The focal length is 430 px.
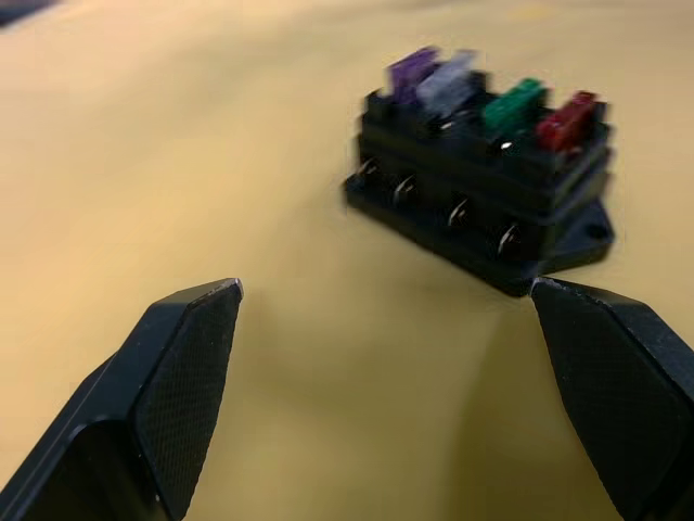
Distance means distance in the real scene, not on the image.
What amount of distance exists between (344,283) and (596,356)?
0.228ft

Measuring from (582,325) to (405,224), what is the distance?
0.064m

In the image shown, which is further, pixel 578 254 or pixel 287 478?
pixel 578 254

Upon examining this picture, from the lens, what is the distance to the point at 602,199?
130 millimetres

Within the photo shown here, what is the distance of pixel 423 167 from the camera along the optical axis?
124mm

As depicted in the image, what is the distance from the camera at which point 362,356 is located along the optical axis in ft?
0.356

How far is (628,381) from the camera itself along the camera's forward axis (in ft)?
0.218

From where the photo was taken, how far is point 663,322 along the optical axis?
0.225 ft

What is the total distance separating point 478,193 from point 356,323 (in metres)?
0.047

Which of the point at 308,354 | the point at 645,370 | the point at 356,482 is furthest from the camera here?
the point at 308,354

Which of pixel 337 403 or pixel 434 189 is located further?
pixel 434 189

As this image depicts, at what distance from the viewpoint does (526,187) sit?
10.5 cm

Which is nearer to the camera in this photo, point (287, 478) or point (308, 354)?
point (287, 478)

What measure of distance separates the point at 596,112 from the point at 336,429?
9.8cm

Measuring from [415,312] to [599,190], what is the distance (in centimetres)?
6.3

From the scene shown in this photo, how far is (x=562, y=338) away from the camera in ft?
0.284

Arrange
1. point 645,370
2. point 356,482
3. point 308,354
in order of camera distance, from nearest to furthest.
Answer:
point 645,370 → point 356,482 → point 308,354

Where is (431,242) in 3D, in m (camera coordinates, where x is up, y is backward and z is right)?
(0.006, -0.129, 0.024)

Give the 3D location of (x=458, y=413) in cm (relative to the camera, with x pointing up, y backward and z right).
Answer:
(-3.3, -9.6, 2.4)

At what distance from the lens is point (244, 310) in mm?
123

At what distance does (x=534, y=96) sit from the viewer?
0.108 meters

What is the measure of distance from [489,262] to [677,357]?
5.8 centimetres

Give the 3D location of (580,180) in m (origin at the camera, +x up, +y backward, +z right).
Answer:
(0.021, -0.110, 0.059)
